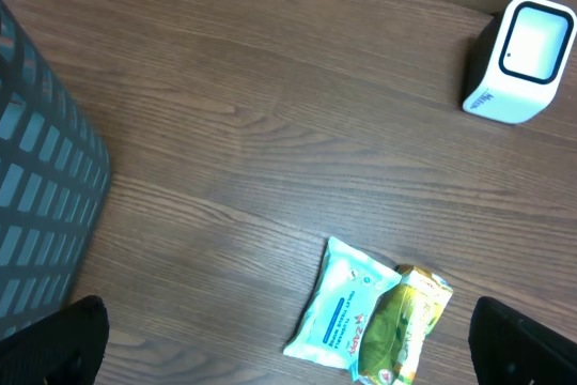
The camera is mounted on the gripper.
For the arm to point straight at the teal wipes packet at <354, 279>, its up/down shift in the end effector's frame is 17.4cm down.
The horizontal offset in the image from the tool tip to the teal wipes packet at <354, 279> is 7.5cm to the right.
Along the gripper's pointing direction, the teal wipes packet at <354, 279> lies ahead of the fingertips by 22.4cm.
